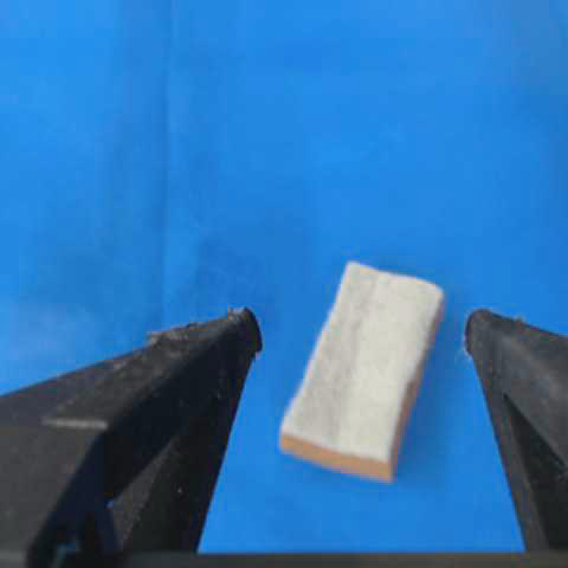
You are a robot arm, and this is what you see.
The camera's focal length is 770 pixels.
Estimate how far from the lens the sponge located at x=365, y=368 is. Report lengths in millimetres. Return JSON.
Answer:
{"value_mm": 395}
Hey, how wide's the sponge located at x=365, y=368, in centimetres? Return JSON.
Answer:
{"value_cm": 5.7}
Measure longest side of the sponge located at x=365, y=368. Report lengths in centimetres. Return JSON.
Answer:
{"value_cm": 11.1}
